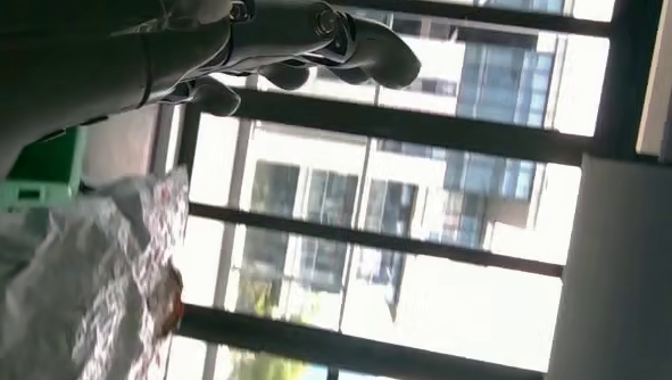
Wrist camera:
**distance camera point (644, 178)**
1480 mm

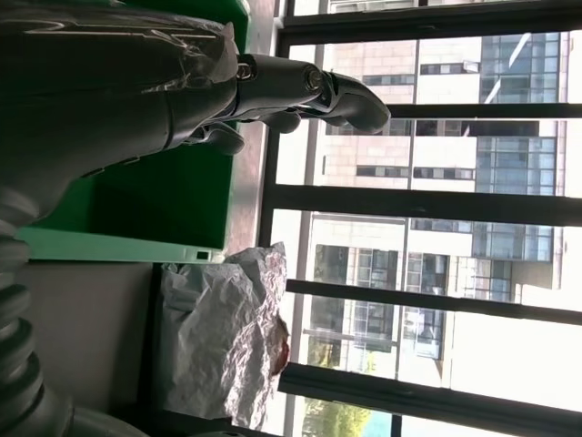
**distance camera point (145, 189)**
363 mm

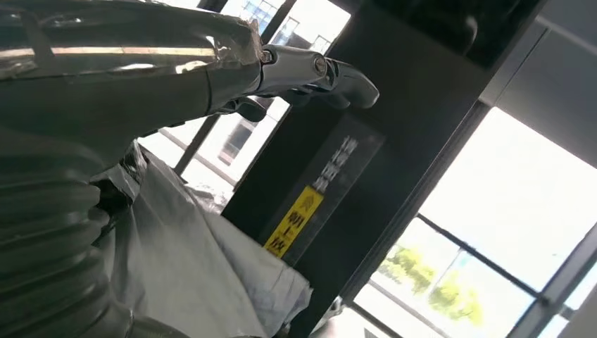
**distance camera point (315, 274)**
245 mm

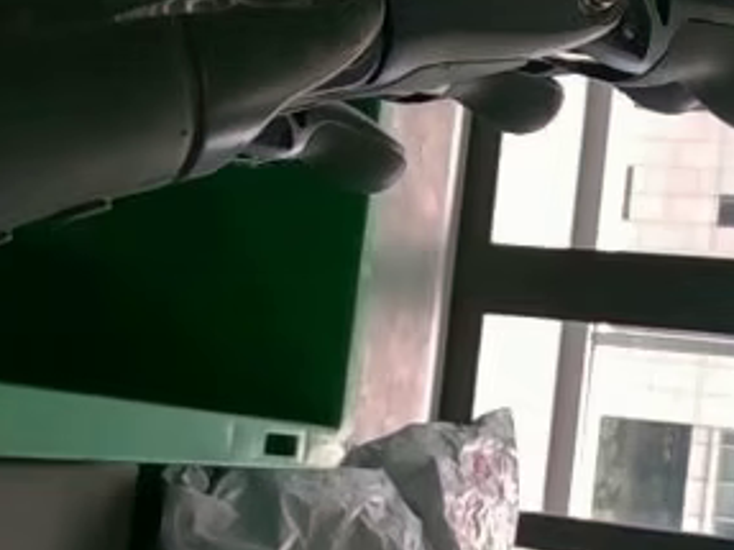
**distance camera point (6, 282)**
376 mm

